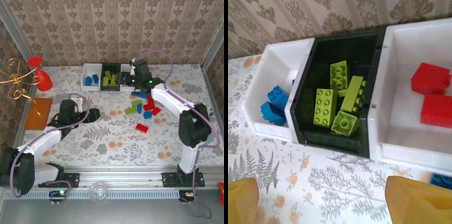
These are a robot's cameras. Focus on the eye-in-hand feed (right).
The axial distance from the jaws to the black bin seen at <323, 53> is 27.7 centimeters.
